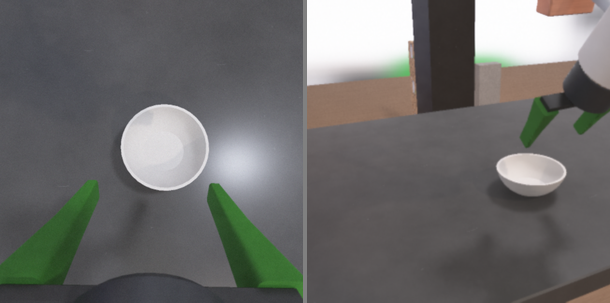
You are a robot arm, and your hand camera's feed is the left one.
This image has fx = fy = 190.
The Euclidean distance from the bowl at 165,147 to the point at 40,185 measures 16.0 centimeters.
The distance between the camera and the bowl at 165,147 comes out to 24.3 centimeters.
Measured in 3D, the distance from the point at 30,75 to the point at 95,44 is 9.9 centimeters.
In this photo, of the point at 40,185 and the point at 95,44, the more distant one is the point at 95,44.
The point at 20,162 appears at a camera distance of 24.4 centimeters.
Measured from the camera, the point at 30,75 is 26.6 centimeters away.
Along the camera's viewing axis, the point at 64,111 is 25.6 centimeters out.
